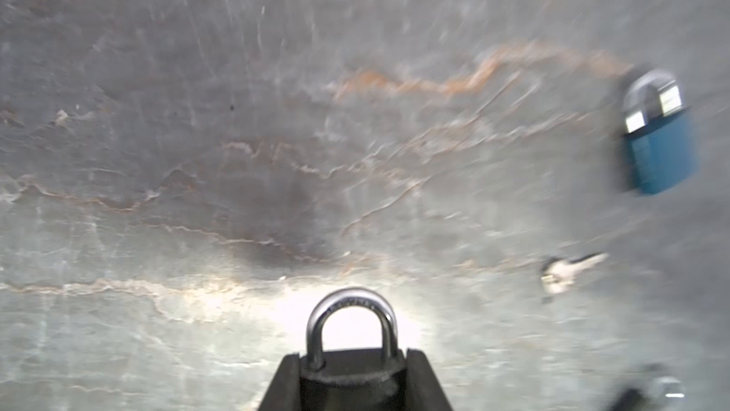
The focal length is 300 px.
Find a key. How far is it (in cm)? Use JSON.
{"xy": [558, 274], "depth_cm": 18.3}
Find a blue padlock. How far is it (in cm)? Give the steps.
Position in the image: (660, 144)
Edge pixels: (647, 72), (667, 188)
Apparent size = sqrt((667 - 647)**2 + (188 - 72)**2) = 118 px
Actual size ~ 6.5 cm
Distance from the camera = focal length * actual size / apparent size = 300 * 6.5 / 118 = 16.5 cm
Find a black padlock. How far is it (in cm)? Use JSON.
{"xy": [351, 382], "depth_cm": 8.5}
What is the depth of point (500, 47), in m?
0.159
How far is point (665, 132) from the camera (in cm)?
17.0
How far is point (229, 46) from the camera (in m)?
0.133
